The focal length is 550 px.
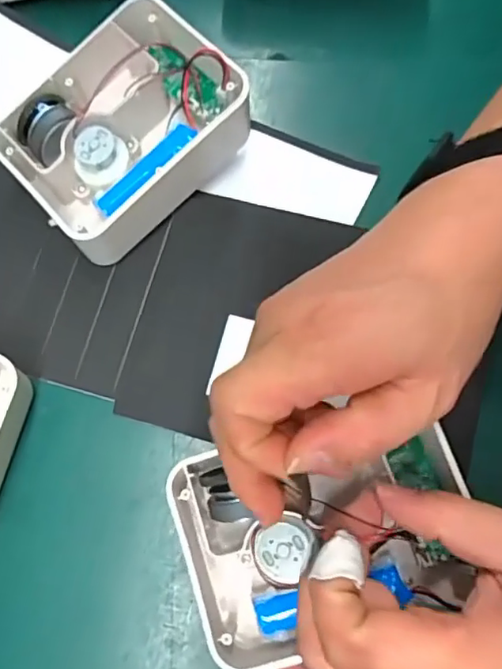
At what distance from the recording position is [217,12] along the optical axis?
41.8cm

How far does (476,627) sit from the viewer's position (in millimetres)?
185

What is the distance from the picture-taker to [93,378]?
31.0 cm

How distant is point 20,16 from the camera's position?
1.248 feet

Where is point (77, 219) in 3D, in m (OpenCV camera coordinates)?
(-0.111, -0.068, 0.339)

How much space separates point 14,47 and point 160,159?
0.170m

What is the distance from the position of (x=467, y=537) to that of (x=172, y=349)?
0.178 metres

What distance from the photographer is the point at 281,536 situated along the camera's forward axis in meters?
0.251

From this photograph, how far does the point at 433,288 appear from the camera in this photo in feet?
0.663

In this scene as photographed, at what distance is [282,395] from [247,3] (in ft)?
1.069

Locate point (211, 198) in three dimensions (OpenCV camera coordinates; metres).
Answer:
(-0.029, -0.079, 0.349)

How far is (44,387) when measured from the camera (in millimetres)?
308

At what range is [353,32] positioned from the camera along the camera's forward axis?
0.399 meters

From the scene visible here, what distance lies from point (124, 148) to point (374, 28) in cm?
18.7

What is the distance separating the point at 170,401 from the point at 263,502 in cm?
10.1

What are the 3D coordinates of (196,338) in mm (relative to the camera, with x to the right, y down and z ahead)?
(-36, 5, 325)

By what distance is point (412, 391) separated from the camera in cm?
20.3

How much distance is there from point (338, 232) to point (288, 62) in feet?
0.407
